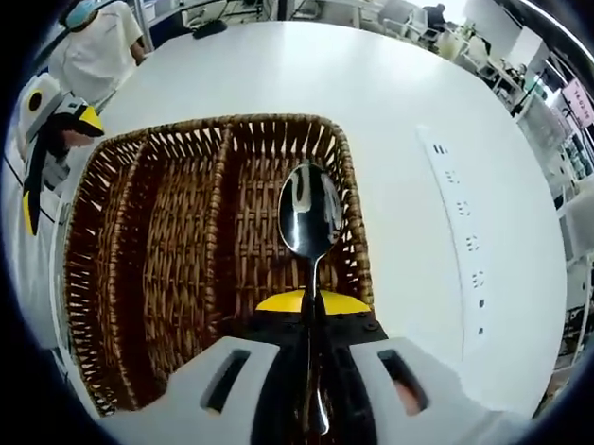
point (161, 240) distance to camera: 6.4 in
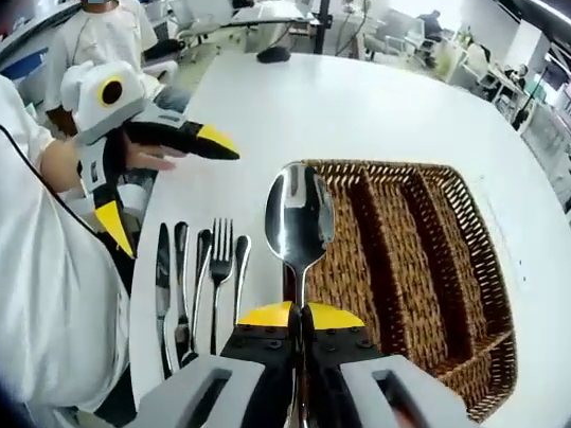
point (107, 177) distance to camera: 6.3 in
